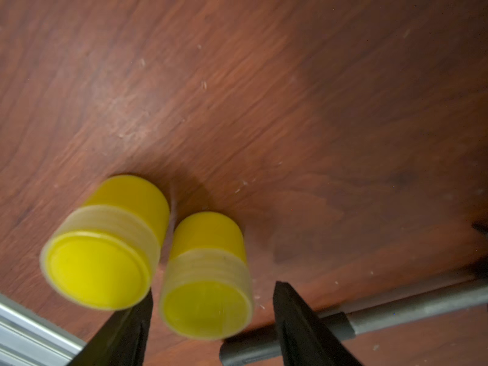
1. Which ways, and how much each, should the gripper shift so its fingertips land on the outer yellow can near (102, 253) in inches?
left: 1.4 inches / up: 1.6 inches / back: 0.6 inches
